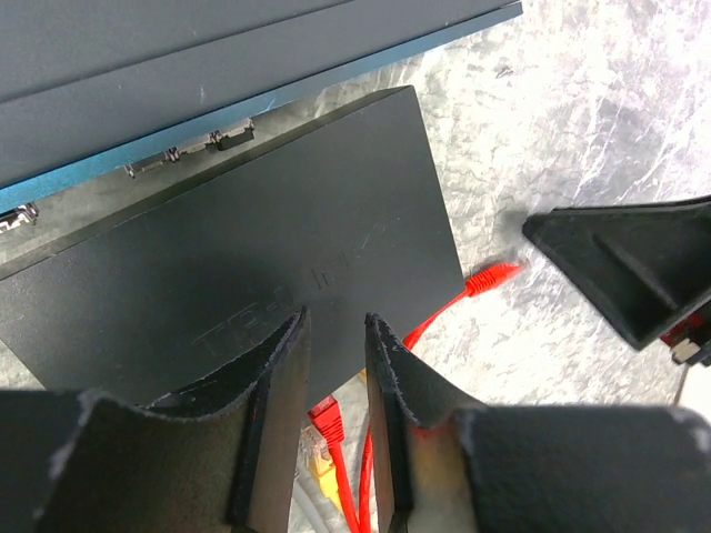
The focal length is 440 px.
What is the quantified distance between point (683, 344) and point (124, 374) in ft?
0.725

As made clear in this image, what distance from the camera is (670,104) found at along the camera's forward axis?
0.332 metres

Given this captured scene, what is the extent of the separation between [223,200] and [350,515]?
7.02 inches

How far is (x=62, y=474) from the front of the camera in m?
0.031

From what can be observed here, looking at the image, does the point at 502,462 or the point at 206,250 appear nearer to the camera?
the point at 502,462

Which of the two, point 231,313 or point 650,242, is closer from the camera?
point 231,313

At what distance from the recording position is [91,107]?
0.100m

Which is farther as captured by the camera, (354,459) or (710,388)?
(710,388)

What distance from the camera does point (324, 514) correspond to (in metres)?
0.231

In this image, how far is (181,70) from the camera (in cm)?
10.9

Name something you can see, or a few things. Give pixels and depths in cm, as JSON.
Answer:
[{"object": "yellow plug", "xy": [327, 479], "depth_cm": 19.8}]

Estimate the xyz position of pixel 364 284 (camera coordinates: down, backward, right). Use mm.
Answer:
(6, -178, 4)

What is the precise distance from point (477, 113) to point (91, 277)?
0.626ft

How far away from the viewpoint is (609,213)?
7.85 inches

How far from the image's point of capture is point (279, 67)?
12.2 centimetres

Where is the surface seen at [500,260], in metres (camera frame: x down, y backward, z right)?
(-0.005, -0.261, 0.088)

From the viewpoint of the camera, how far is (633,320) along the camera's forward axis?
197 millimetres

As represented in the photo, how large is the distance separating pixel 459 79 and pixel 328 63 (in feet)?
0.354
